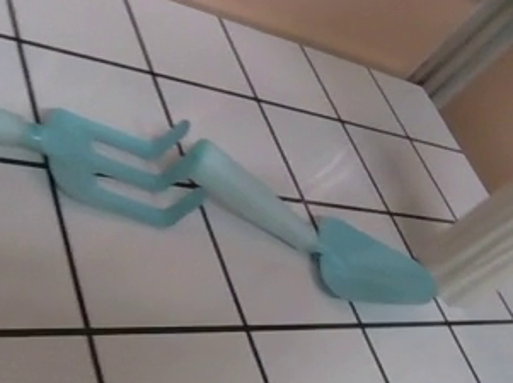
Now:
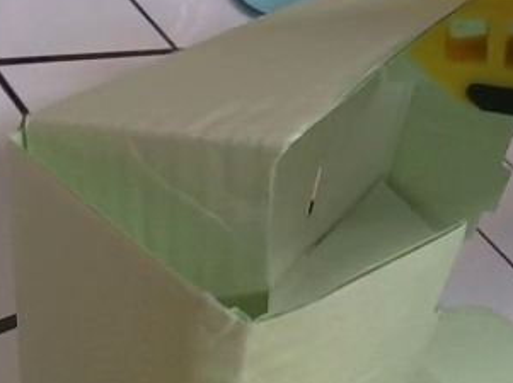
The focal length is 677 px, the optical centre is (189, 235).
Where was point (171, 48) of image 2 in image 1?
[242, 325]
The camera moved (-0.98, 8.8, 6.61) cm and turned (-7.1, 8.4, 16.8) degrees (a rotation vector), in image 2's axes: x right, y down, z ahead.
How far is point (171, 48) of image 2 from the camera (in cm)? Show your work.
Match in image 1: (242, 325)
Lens distortion: small
With the camera's turn undone = (242, 325) rotated by (7.1, -8.4, -16.8) degrees = (155, 237)
Parallax in y = 237 − 48 = 189 px
Pixels from centre = 237 − 235 = 2 px
Depth = (focal length × move down − pixels from centre × move ahead) ÷ parallax = (677 × 8.8 − 2 × 6.61) ÷ 189 = (5957.6 − 13.22) ÷ 189 = 5944.38 ÷ 189 = 31.5 cm
